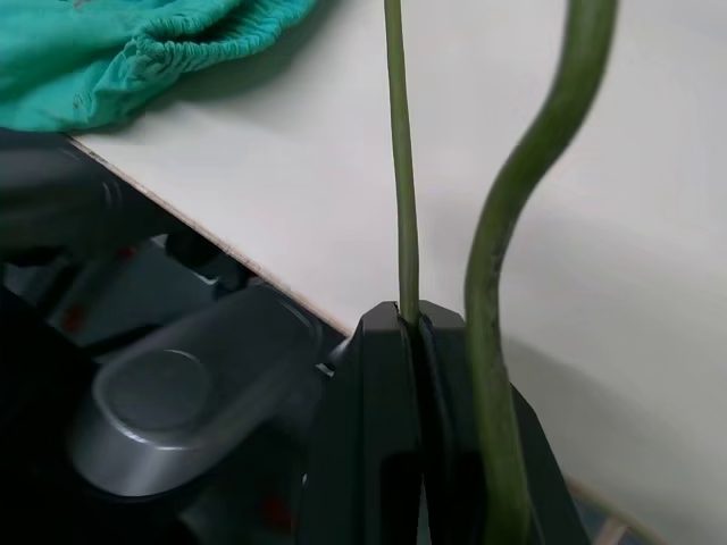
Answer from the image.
The distance from the camera to the surface at (145, 130) is 0.17 metres.
Straight-line distance, the surface at (434, 400) to the surface at (110, 449): 0.25 metres.
The range from the camera to the surface at (177, 23) is 0.15 metres.
The camera's distance to the surface at (110, 449) is greater than its distance to the surface at (434, 400) by 0.18 metres.
Relative to the camera, the surface at (177, 350) is deeper than the surface at (70, 122) by 0.11 metres.
The estimated distance from the surface at (70, 122) to the surface at (177, 350) is 0.16 metres.
